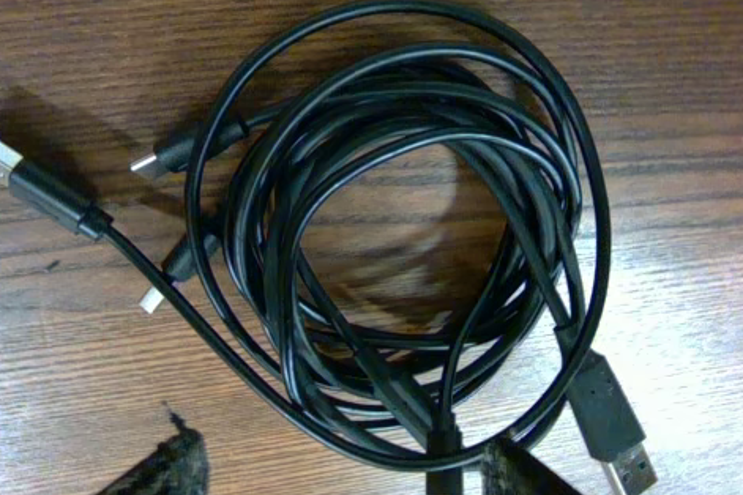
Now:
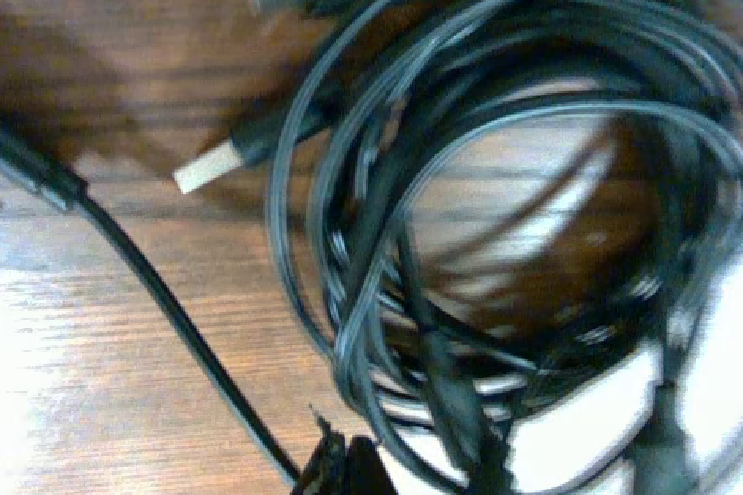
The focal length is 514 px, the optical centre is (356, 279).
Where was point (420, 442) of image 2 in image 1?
[393, 435]
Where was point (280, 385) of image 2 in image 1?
hidden
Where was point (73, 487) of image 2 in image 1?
out of view
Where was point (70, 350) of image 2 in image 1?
[102, 377]
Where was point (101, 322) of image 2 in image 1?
[130, 351]
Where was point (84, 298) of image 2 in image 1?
[117, 332]
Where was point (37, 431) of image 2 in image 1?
[72, 451]
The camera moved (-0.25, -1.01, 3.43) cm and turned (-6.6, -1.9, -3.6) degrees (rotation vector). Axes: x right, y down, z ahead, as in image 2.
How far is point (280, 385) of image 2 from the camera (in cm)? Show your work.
Match in image 1: hidden, so can't triangulate
Depth by eye ≈ 13.6 cm
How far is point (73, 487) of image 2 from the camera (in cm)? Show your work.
Match in image 1: out of view, so can't triangulate
Depth by eye ≈ 14.5 cm
